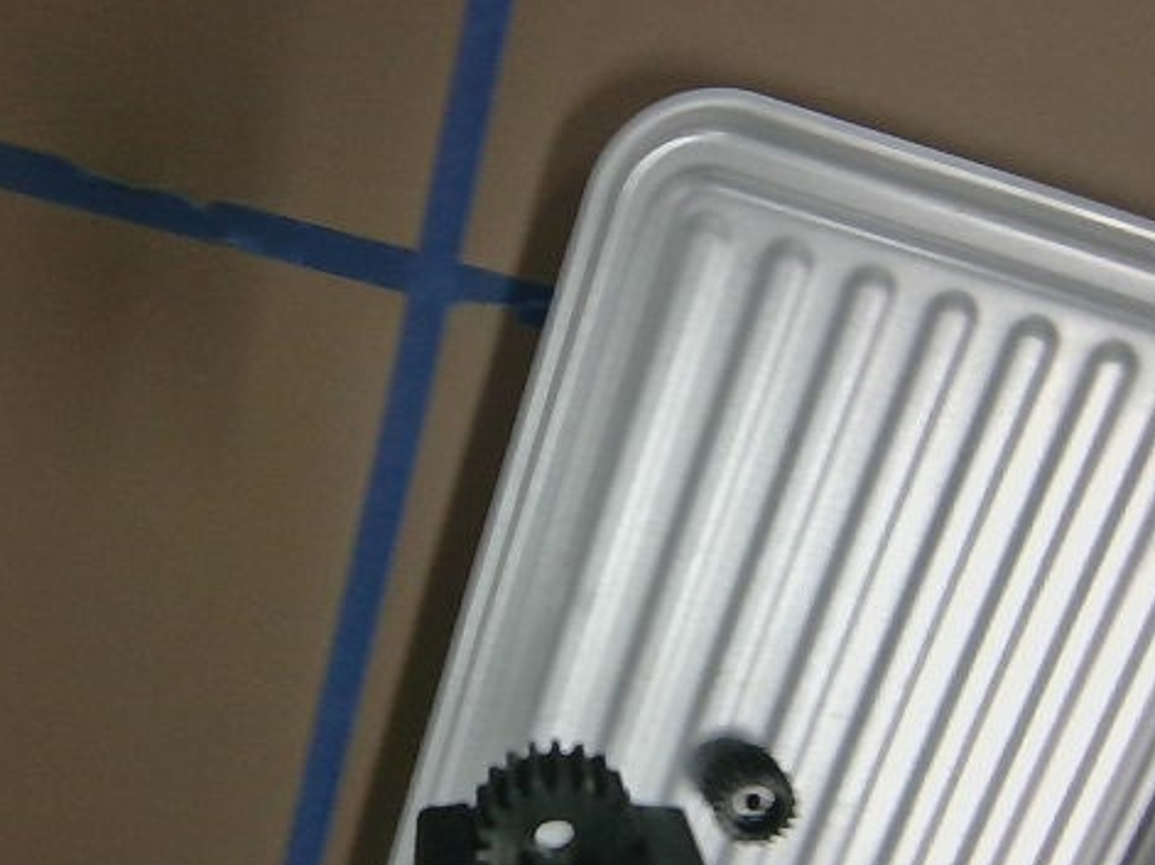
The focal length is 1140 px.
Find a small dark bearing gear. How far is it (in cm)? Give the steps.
Pixel: (552, 812)
Opposite edges: (479, 839), (636, 831)
Size in pixels = √((636 − 479)² + (839 − 831)²) = 157 px
Real size ≈ 2.0 cm
Distance from the camera = focal length × real size / size in pixels = 1140 × 2.0 / 157 = 14.5 cm
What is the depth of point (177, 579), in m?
0.28
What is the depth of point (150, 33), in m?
0.25
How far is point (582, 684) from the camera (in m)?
0.28
